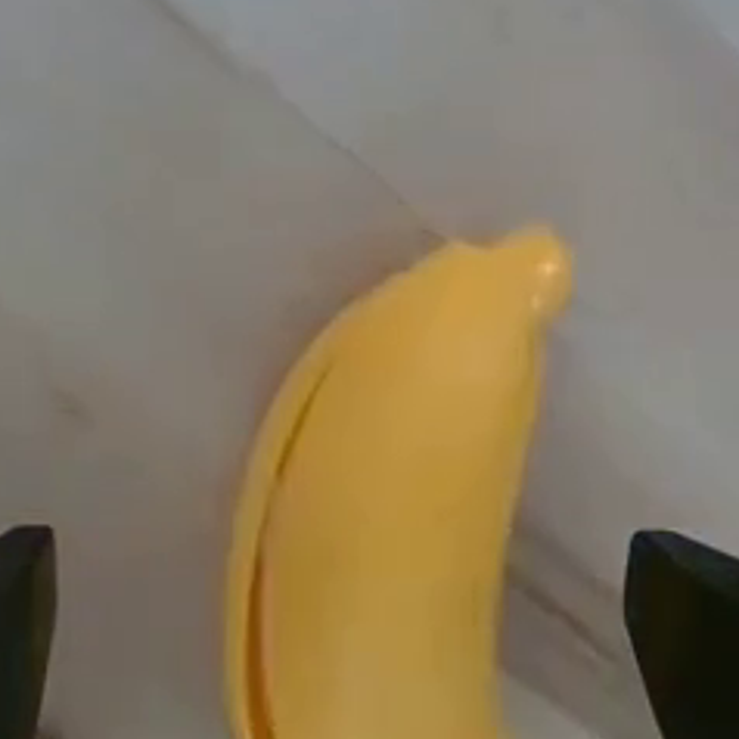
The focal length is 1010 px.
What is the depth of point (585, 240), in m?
0.140
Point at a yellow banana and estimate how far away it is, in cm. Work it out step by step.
Pixel: (389, 579)
Opposite edges: (232, 537), (507, 564)
Size in the image = √((507 − 232)² + (564 − 537)²) = 276 px
Real size ≈ 3.6 cm
Depth = focal length × real size ÷ size in the image = 1010 × 3.6 ÷ 276 = 13.2 cm
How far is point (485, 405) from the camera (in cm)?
12.2
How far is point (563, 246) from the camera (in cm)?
13.5
